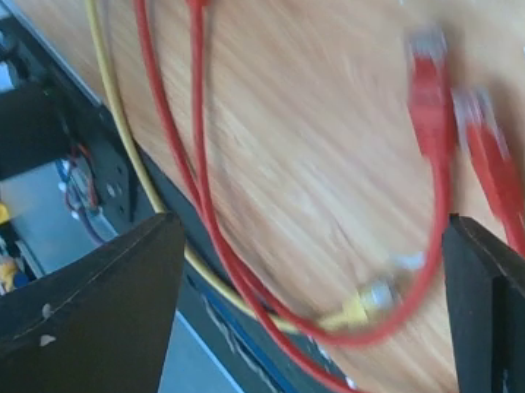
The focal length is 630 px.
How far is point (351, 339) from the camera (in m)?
0.29
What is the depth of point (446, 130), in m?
0.20
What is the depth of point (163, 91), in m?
0.36
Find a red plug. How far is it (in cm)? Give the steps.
Position in the image: (429, 100)
Edges: (422, 29), (437, 161)
Apparent size = √((437 - 422)² + (161 - 29)²) = 133 px
Physical size ≈ 4.3 cm
Depth = focal length × physical size / apparent size = 630 × 4.3 / 133 = 20.4 cm
